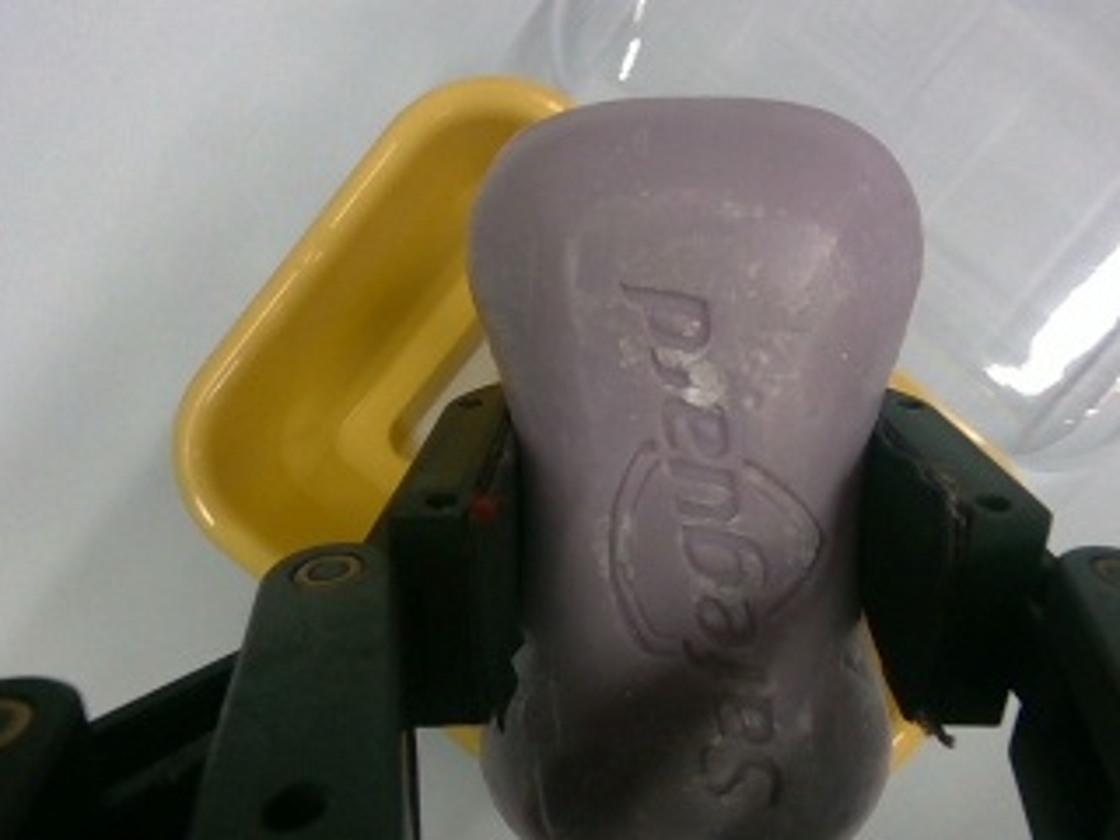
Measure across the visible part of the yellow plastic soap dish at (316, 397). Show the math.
Actual span ≈ 9.1 cm
Opposite edges: (219, 545), (528, 82)
Apparent span = √((528 − 219)² + (545 − 82)²) = 557 px
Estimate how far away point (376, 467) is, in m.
0.149
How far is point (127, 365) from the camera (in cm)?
16.1
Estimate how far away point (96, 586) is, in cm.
16.3
